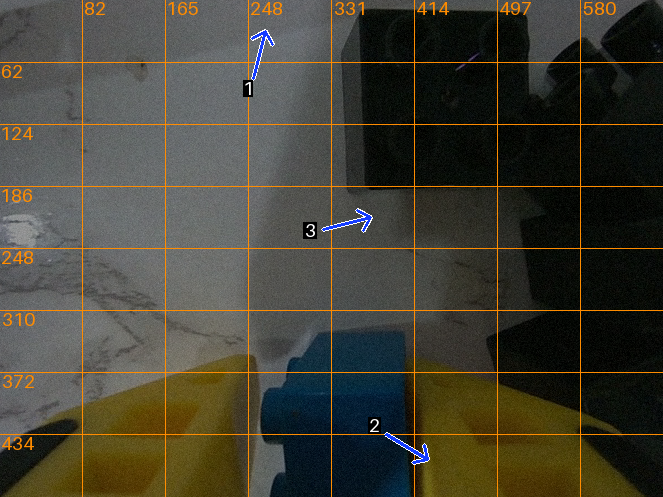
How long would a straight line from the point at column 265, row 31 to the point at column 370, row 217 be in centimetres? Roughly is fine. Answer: About 5 cm.
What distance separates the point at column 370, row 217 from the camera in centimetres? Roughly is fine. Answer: About 10 cm.
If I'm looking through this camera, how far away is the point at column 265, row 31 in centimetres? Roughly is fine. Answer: About 9 cm.
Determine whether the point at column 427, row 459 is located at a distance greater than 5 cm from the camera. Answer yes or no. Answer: Yes.
